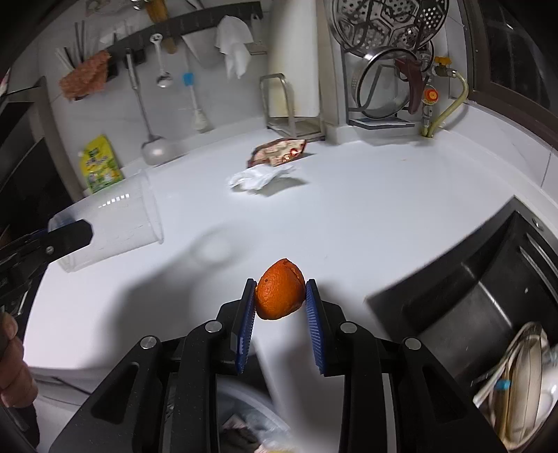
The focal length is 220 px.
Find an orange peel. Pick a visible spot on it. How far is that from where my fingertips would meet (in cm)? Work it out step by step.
Where the fingertips would meet: at (282, 297), depth ~ 12.9 cm
Orange peel: at (279, 294), depth ~ 10.6 cm
Ahead = object depth - fingertip depth = 10.6 - 12.9 = -2.3 cm
Right of the fingertips ~ -0.1 cm
Down from the fingertips ~ -0.8 cm
Straight-line distance = sqrt(ahead**2 + right**2 + down**2) = sqrt((-2.3)**2 + (-0.1)**2 + (-0.8)**2) = 2.4 cm
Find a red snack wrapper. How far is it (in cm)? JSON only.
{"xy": [277, 155], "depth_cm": 37.4}
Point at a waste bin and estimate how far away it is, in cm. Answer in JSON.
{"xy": [244, 418], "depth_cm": 11.0}
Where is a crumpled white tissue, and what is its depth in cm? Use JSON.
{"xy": [258, 178], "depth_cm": 30.3}
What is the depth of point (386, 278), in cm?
17.8
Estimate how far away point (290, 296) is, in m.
0.107
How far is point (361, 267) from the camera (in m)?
0.192
